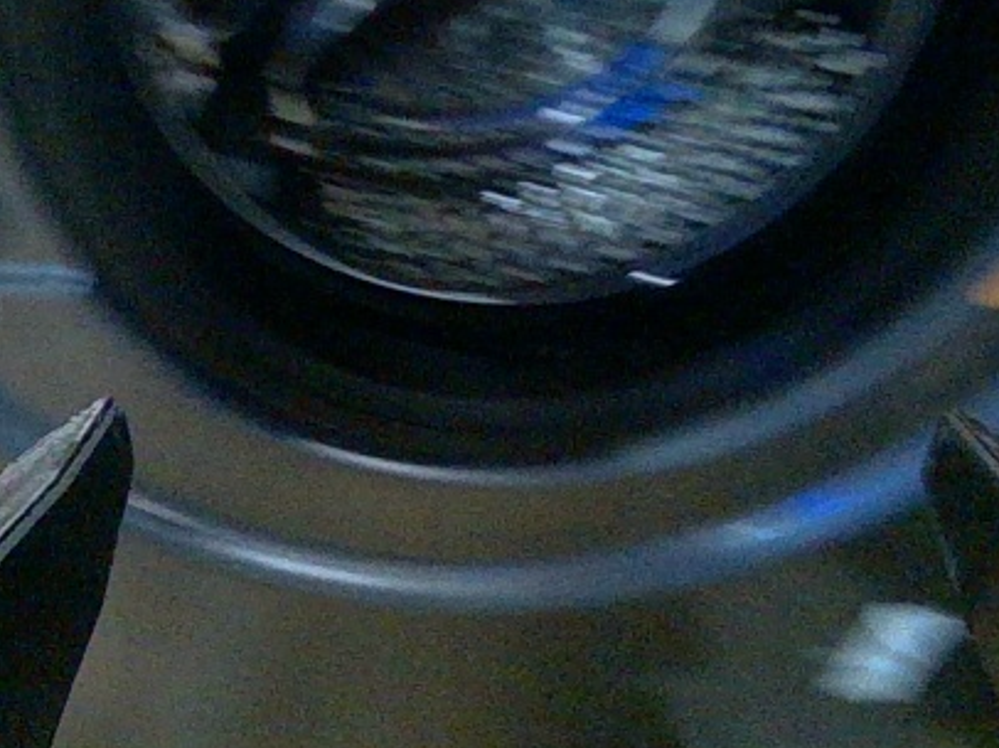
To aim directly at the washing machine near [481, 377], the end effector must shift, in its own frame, down.
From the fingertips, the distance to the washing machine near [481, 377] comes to 0.342 m.
